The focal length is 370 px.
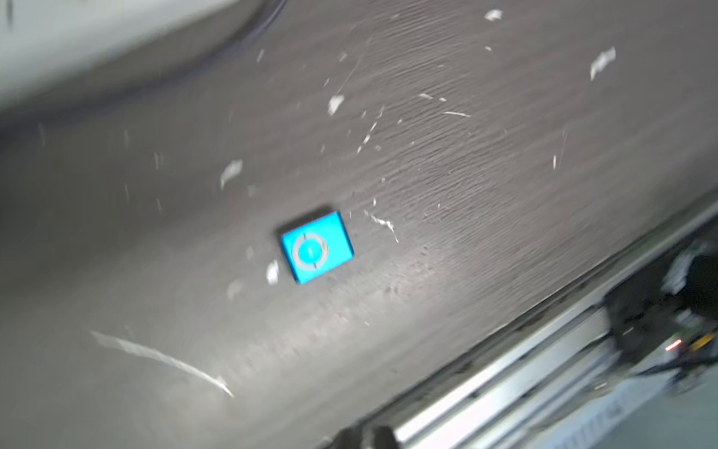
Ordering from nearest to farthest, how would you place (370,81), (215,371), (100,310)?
(100,310) < (215,371) < (370,81)

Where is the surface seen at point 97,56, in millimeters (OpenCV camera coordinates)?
(-128, -77, 184)

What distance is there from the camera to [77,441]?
18.9 centimetres

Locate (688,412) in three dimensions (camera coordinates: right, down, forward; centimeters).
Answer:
(35.9, 19.2, 38.4)

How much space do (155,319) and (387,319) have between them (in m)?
0.144

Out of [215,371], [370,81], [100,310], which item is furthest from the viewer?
[370,81]

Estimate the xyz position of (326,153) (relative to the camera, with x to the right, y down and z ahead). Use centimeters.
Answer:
(-2.0, -4.1, 23.1)

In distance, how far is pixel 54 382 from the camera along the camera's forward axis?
184mm

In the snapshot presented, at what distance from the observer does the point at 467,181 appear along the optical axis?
271 mm

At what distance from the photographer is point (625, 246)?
0.339 m

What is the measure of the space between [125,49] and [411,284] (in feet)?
0.688

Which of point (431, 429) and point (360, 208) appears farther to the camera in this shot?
point (431, 429)

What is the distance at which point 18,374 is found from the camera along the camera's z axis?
0.179 meters

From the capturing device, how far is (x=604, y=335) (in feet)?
1.081

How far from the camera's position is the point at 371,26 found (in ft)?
0.777

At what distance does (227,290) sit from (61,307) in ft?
0.262

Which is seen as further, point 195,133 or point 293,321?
point 293,321

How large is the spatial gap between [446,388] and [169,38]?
0.912 feet

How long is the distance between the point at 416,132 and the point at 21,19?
8.10 inches

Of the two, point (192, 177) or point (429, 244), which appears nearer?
point (192, 177)

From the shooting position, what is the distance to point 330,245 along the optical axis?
0.743 feet

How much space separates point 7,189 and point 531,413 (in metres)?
0.378

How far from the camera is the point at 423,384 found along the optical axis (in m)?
0.267
